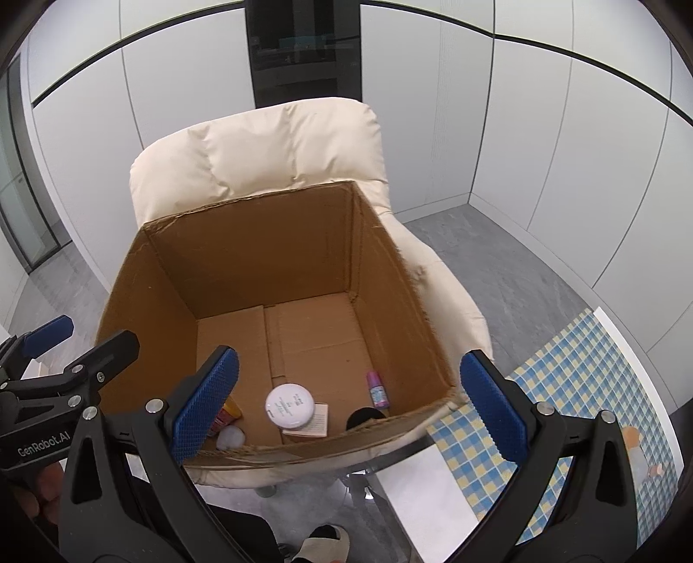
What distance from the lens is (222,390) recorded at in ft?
0.288

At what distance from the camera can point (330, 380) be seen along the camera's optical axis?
0.365 m

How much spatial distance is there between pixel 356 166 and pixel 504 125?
1.093 meters

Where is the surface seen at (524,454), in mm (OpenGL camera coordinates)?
(50, -52, -50)

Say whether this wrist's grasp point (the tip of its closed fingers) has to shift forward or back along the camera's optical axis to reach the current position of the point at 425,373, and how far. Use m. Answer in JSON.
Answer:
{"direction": "forward", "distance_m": 0.082}

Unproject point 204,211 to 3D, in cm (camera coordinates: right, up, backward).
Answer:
(-18.0, 7.7, -29.6)

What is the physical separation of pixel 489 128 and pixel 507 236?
0.597 metres

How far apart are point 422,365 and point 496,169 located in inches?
54.27

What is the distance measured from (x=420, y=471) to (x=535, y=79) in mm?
1419

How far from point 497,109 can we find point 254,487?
1624 millimetres

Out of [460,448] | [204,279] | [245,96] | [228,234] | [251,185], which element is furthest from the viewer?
[245,96]

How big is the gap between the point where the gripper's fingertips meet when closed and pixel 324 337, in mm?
296

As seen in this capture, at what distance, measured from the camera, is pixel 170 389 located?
10.76 inches

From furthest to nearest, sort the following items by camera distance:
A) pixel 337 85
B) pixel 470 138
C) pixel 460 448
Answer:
1. pixel 470 138
2. pixel 337 85
3. pixel 460 448

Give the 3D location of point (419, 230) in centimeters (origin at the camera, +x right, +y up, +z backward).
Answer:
(36.2, 21.3, -130.8)

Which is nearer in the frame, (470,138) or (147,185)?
(147,185)

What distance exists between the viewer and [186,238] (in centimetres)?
31.2

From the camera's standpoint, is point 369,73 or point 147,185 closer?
point 147,185

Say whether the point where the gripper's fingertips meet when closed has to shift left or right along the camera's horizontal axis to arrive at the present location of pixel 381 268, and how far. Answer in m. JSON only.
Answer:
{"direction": "right", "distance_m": 0.037}

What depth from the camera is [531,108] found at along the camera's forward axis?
83.5 cm

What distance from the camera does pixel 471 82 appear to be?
927 mm

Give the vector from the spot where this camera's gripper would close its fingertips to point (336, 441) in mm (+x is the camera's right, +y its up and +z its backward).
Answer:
(-8, -74, -18)

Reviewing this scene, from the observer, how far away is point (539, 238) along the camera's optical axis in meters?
1.095

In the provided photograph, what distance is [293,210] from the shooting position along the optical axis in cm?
33.4

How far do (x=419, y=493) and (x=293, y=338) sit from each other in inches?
11.68

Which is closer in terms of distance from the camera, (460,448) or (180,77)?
(460,448)

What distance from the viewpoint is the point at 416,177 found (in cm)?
118.3
